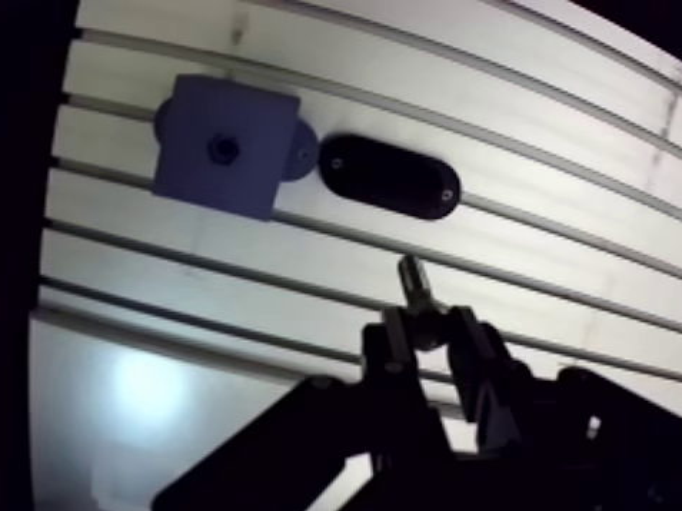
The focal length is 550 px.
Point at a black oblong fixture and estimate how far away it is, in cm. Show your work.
Pixel: (375, 172)
Endpoints: (319, 157), (459, 197)
Apparent size = sqrt((459 - 319)**2 + (197 - 157)**2) = 146 px
True size ~ 10.4 cm
Depth = focal length * true size / apparent size = 550 * 10.4 / 146 = 39.2 cm
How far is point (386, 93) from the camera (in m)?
0.371
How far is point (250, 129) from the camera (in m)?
0.308
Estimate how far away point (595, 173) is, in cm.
40.5
